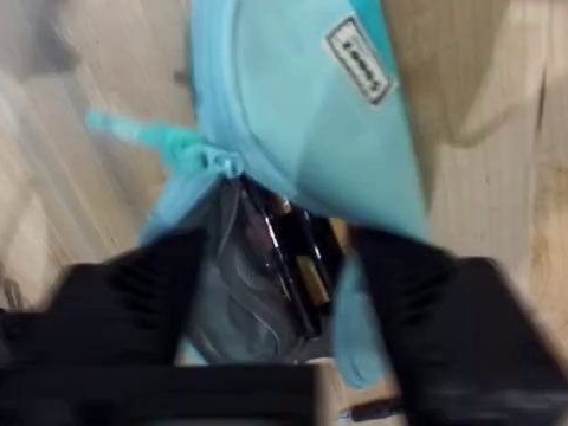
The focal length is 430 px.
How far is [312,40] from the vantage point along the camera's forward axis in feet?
0.60

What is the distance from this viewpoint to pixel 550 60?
7.50 inches

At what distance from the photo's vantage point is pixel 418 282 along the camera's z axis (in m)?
0.15

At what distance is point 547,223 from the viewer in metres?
0.23

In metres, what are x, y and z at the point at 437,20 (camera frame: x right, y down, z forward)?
(0.068, -0.085, 0.191)

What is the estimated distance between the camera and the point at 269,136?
6.95 inches

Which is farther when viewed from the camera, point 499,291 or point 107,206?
point 107,206

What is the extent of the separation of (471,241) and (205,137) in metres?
0.17

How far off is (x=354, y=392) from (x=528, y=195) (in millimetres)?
211

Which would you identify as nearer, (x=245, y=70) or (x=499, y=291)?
(x=499, y=291)

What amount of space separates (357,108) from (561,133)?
3.94 inches

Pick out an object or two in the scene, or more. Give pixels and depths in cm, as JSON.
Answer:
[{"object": "bag", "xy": [308, 118], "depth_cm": 18.4}]

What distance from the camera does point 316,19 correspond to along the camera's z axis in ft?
0.61

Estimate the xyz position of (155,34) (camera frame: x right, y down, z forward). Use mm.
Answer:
(-67, -92, 222)

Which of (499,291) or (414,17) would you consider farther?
(414,17)

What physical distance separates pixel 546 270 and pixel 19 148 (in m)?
0.34

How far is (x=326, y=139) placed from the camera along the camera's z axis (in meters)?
0.19

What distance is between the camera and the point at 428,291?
141 millimetres
